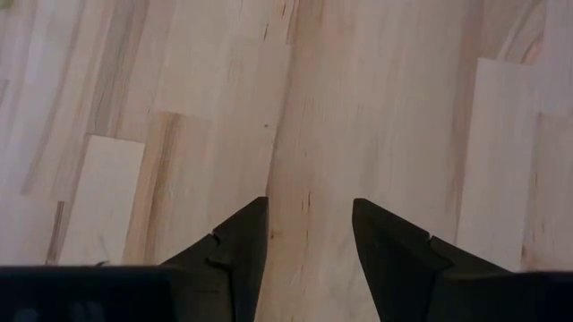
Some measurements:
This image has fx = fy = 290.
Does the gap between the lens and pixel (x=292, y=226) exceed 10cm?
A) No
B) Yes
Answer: B)
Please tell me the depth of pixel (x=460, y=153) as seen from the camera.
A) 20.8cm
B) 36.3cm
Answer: A)
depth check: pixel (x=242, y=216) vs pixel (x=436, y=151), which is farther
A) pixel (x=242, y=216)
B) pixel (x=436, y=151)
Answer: B)
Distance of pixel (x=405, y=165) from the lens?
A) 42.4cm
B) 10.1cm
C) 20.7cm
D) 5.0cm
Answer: C)
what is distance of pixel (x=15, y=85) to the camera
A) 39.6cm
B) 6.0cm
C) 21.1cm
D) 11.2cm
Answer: C)
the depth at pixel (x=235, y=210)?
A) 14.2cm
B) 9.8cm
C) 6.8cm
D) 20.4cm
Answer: D)
